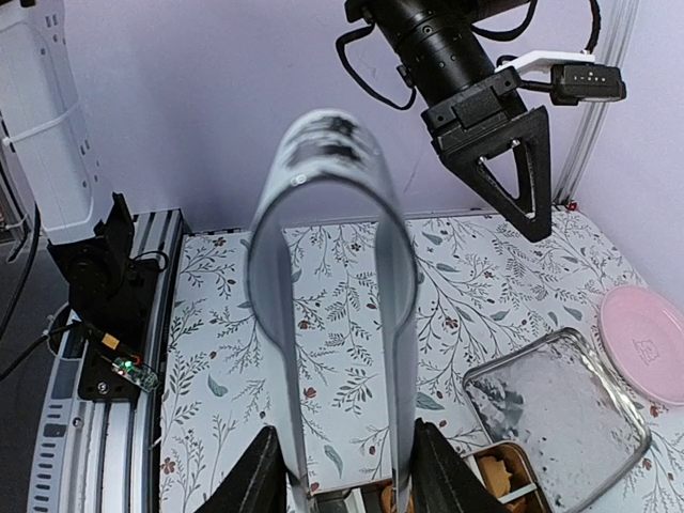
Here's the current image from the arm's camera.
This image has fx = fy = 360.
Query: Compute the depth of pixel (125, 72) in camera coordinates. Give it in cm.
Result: 37.4 cm.
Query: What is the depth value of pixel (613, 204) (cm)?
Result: 54.1 cm.
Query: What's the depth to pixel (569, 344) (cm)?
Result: 37.3 cm.
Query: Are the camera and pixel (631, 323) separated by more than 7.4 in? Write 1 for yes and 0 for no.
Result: 1
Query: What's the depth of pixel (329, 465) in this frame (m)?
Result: 0.274 m.
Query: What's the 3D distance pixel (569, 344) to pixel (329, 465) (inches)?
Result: 12.2 in.
